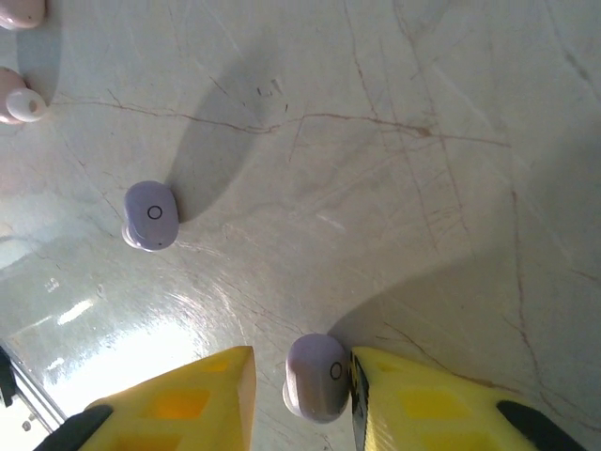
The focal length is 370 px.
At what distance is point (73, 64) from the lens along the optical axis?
4.91 inches

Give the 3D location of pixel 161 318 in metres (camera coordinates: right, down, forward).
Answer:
(-0.053, 0.036, 0.146)

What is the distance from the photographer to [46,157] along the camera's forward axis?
0.520ft

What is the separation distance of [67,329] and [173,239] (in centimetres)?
14.9

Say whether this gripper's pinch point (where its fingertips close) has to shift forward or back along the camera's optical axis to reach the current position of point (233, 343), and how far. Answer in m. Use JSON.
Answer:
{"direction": "forward", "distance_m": 0.031}

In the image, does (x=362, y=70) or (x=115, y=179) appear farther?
(x=115, y=179)

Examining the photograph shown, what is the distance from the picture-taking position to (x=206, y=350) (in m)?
0.14

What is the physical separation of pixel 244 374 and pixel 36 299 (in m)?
0.21

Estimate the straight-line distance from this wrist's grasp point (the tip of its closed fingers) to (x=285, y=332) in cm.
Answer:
1.6

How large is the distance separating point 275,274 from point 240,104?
4.5 cm

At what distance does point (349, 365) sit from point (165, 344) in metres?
0.09

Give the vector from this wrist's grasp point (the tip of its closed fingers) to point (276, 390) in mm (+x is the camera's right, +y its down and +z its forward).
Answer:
(-8, 18, 26)

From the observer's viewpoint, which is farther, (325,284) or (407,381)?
(325,284)

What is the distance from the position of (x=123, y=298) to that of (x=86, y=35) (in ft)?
0.33

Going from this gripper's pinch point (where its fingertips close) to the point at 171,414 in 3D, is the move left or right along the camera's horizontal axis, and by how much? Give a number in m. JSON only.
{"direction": "left", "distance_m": 0.026}

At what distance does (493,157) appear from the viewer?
63mm

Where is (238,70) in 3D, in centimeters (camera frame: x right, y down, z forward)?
(-1.4, -3.7, 8.8)

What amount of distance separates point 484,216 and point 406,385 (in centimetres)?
3.5

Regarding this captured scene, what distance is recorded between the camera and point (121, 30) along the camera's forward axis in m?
0.11

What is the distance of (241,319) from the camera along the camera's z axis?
11.7 cm

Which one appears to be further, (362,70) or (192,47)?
(192,47)

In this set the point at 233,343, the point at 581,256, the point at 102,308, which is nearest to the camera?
the point at 581,256

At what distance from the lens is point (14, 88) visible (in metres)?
0.14

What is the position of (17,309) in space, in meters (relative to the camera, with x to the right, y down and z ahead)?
(-0.198, 0.059, 0.260)

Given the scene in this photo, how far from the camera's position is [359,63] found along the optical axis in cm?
7.1

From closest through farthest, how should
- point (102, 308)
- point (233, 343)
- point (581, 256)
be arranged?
point (581, 256), point (233, 343), point (102, 308)

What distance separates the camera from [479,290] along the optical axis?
0.236 feet
